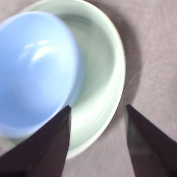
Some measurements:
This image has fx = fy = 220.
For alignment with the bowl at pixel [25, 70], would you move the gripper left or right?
Hmm, left.

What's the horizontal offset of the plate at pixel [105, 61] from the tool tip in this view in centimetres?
0.9cm right.

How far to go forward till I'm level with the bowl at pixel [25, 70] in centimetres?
Around 16.2cm forward.

